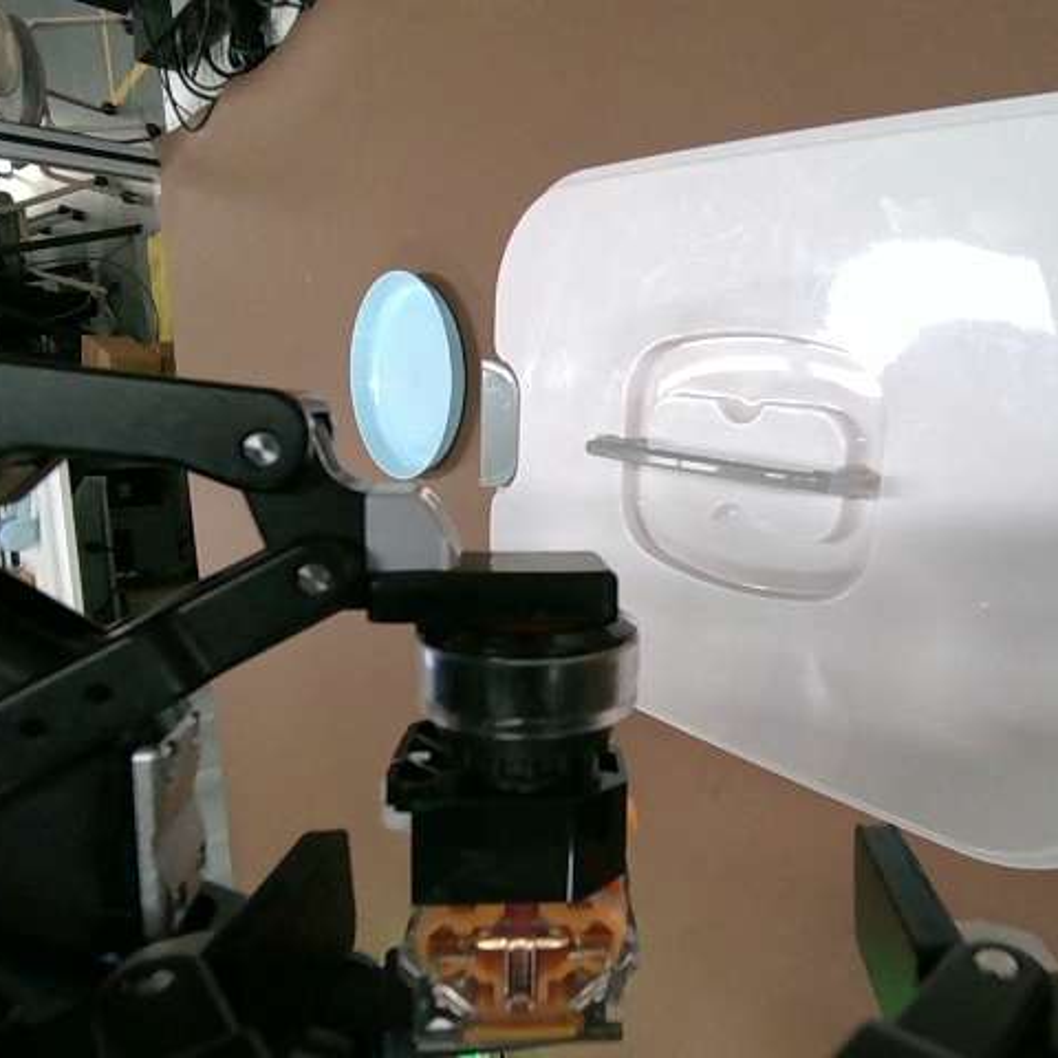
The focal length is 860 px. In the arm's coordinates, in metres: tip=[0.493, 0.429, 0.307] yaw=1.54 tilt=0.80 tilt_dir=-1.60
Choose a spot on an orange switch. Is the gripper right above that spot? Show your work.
Orange switch: at (514, 761)
Going straight down, the gripper lands at: (603, 843)
Gap right in the image ≈ 0.005 m, after correcting for the viewing angle (in raw pixels, the point is left of the landing spot)
Gap up in the image ≈ 0.025 m
Image right, in the arm's axes = (cos(yaw), sin(yaw)) = (cos(1.54), sin(1.54)) = (0.031, 1.000)
Image up, in the arm's axes = (-sin(yaw), cos(yaw)) = (-1.000, 0.031)
Move = gap right × image right + gap up × image up = 0.005 × (0.031, 1.000) + 0.025 × (-1.000, 0.031) = (-0.025, 0.006) m
Target = tip + move = (0.493, 0.429) + (-0.025, 0.006) = (0.468, 0.435) m
Length of the move = √((-0.025)² + 0.006²) = 0.026 m
Lined up (within 0.02 m)? 0.026 ≥ 0.02, so no
